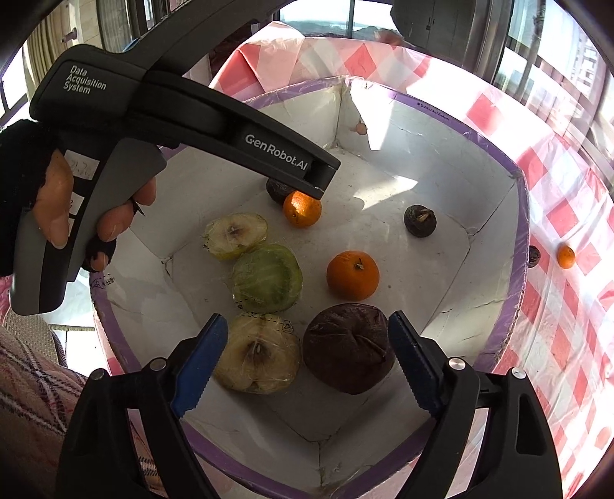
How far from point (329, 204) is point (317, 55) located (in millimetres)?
194

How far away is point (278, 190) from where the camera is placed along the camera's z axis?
0.250 metres

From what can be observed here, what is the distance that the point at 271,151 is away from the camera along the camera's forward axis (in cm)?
7.8

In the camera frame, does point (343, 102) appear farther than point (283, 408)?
Yes

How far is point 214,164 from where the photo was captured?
21.5cm

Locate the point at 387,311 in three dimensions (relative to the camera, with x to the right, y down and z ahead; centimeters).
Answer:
(7.2, 5.2, 20.5)

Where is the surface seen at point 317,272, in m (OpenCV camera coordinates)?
(0.008, 0.016, 0.226)

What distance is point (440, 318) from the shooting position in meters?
0.185

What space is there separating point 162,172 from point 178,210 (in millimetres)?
47

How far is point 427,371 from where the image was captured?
6.9 cm

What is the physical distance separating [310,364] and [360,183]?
0.230 metres

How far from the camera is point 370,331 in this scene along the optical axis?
14.1 cm

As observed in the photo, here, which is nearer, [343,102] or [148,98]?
[148,98]

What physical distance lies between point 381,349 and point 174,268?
21.5cm

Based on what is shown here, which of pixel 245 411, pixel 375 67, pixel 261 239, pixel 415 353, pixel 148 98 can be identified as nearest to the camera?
pixel 148 98

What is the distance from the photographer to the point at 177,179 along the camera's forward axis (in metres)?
0.189

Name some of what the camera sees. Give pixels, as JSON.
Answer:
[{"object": "box", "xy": [514, 184]}, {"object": "counter", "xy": [567, 214]}, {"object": "loose orange", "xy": [566, 256]}]

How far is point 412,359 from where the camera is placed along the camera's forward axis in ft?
0.273
